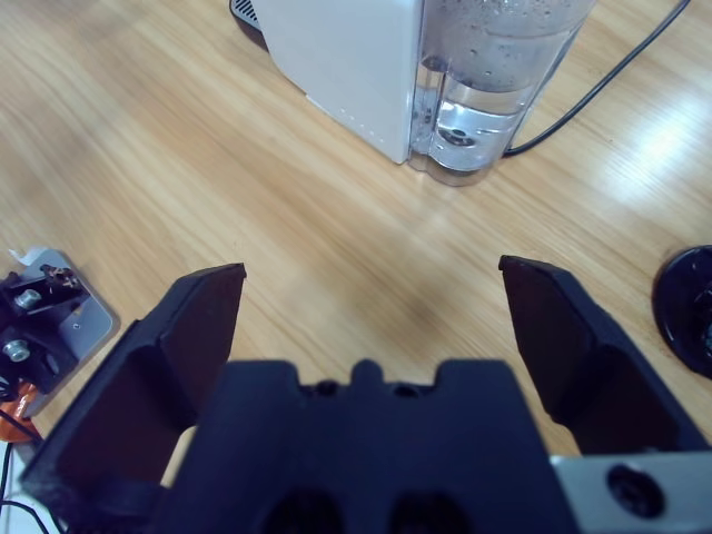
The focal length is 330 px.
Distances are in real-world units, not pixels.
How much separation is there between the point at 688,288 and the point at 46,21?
759mm

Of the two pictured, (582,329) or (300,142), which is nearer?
(582,329)

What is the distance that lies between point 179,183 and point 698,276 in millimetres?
455

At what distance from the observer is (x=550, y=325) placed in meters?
0.089

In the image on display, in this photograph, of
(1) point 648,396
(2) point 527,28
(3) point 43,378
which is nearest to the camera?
(1) point 648,396

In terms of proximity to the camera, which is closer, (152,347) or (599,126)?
(152,347)

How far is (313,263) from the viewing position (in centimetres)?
28.8

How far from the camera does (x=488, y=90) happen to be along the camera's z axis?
0.642 ft

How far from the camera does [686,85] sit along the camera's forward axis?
31.1 centimetres

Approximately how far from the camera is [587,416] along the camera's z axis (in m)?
0.078

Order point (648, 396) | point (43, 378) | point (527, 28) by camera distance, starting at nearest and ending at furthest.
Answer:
point (648, 396) → point (527, 28) → point (43, 378)

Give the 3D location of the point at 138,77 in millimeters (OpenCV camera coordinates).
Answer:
(-247, -224, 354)

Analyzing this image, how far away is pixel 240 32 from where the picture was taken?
1.185 ft

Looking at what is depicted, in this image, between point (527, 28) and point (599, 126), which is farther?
point (599, 126)

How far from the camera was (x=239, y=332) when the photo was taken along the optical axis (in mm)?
276

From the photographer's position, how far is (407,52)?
0.644 feet

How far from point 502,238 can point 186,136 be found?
0.319 metres

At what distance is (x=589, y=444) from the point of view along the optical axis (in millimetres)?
77

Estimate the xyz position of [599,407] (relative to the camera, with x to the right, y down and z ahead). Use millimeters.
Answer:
(53, 29, 75)

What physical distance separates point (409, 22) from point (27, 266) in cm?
38.2

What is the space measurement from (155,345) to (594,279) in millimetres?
307

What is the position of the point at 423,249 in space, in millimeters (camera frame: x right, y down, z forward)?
(50, -29, 285)

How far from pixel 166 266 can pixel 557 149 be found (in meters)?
0.370
